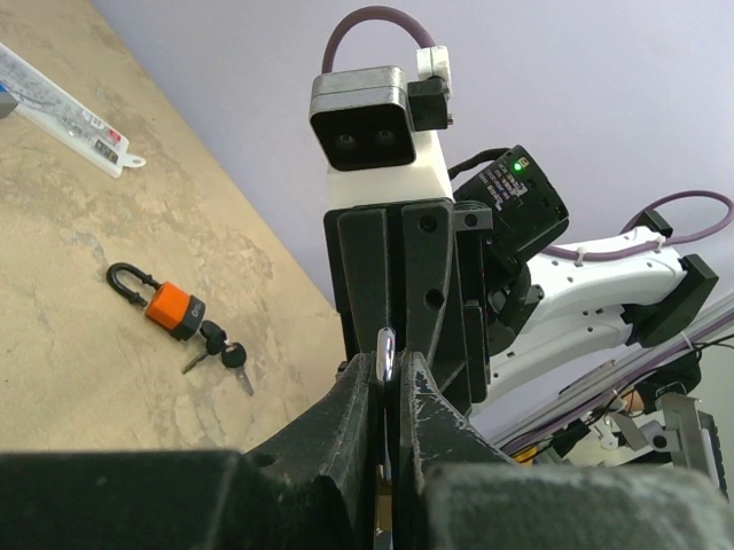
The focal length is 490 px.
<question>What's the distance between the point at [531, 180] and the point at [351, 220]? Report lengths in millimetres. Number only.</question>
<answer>124</answer>
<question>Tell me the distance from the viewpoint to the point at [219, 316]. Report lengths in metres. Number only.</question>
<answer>0.530</answer>
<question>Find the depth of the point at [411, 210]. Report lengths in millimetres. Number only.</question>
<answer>212</answer>
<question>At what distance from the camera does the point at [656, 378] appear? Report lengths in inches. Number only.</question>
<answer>30.4</answer>
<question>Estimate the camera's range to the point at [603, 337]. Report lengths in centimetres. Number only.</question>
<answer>48.0</answer>
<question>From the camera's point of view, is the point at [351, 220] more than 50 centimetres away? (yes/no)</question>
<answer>no</answer>
